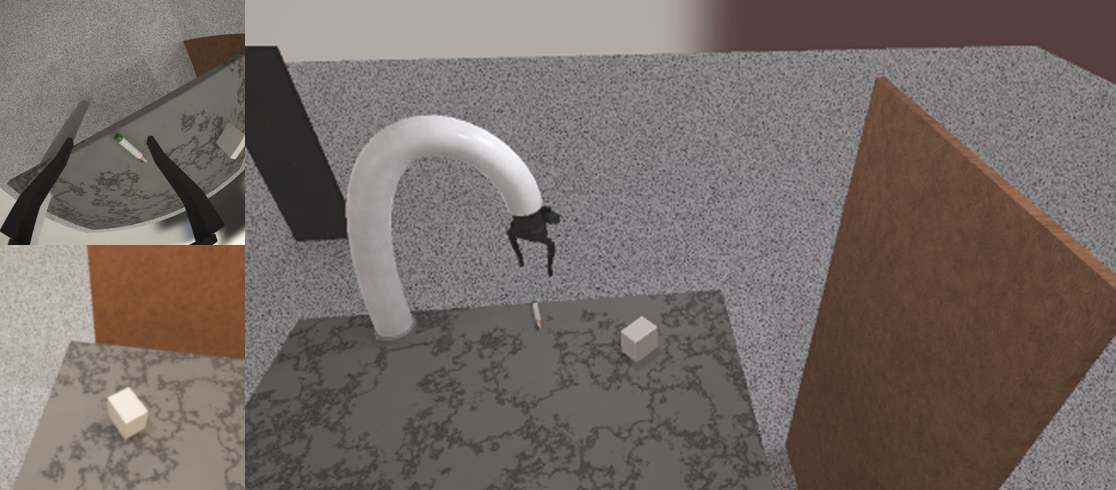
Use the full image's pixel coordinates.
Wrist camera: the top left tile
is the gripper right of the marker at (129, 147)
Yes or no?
No.

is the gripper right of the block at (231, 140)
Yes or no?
No.

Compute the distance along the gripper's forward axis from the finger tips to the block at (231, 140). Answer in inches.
1.2 in.

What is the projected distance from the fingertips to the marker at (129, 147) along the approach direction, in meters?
0.062 m.

